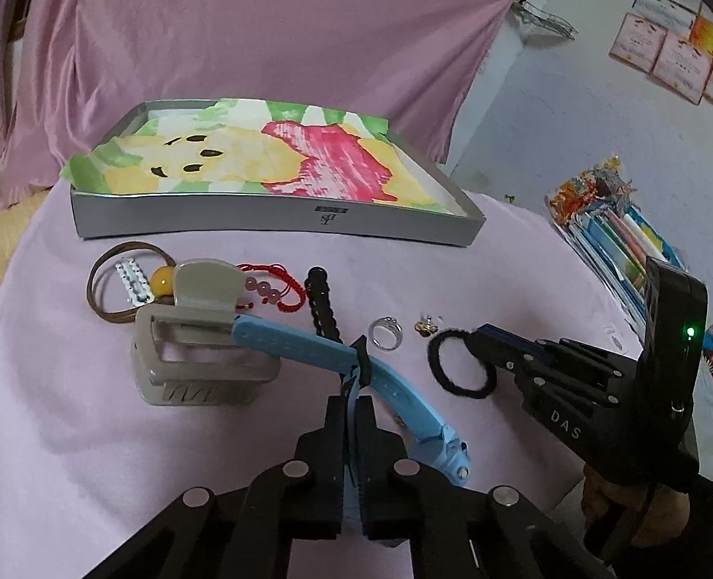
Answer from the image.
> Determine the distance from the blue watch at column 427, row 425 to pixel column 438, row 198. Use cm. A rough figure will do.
29 centimetres
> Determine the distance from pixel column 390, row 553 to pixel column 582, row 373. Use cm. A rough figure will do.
16 centimetres
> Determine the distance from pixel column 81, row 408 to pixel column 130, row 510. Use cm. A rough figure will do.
5 centimetres
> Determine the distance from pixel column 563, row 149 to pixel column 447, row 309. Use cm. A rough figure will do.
117 centimetres
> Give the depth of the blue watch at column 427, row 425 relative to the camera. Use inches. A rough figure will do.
5 inches
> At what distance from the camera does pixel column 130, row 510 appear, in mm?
79 millimetres
